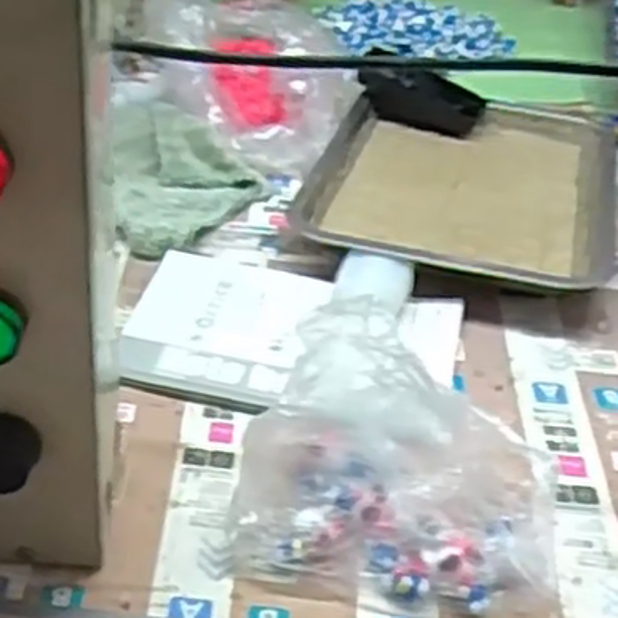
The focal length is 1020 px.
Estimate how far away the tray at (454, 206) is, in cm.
77.9
